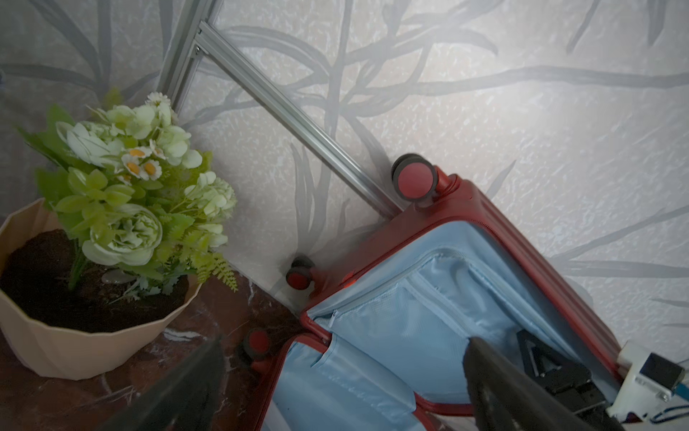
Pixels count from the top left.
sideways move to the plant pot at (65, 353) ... Left by 294 mm.
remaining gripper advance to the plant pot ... 103 mm.
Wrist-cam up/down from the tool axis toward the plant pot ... Down.
